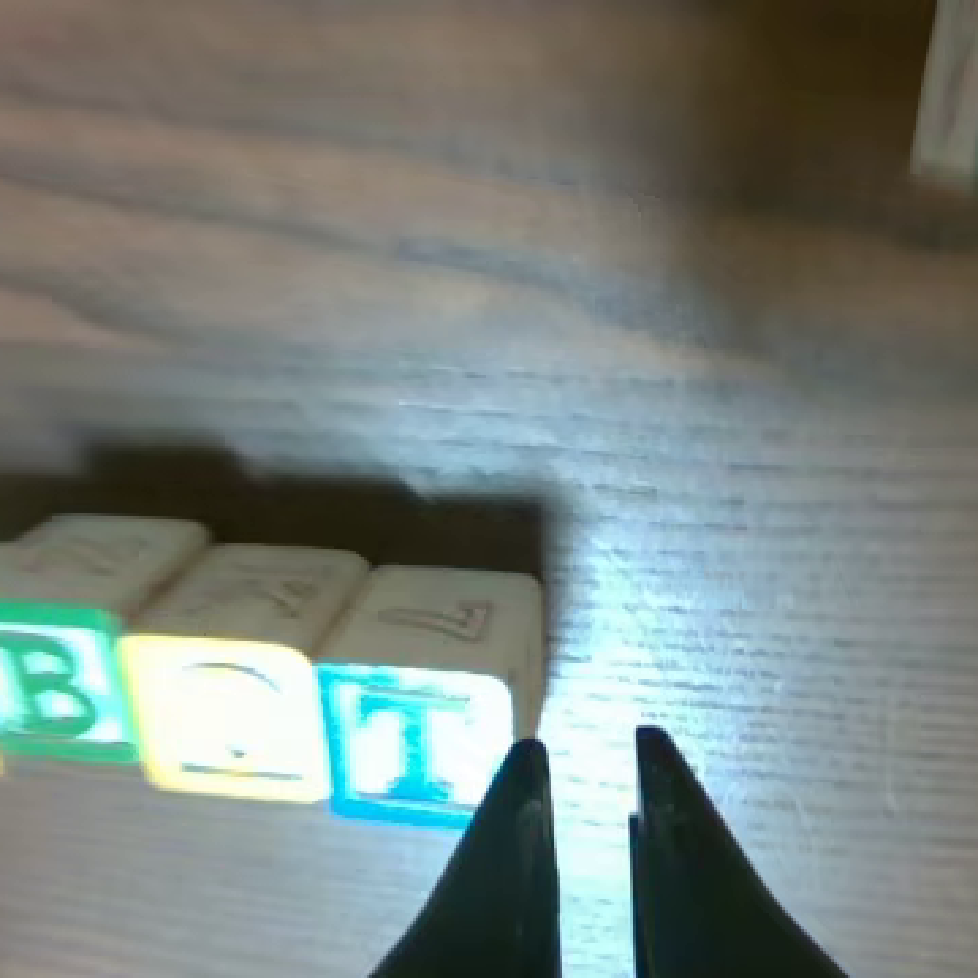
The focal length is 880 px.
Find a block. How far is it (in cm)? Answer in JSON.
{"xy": [221, 642], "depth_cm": 13.0}
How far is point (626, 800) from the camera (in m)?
0.170
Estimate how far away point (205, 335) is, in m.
0.145
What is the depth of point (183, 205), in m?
0.137
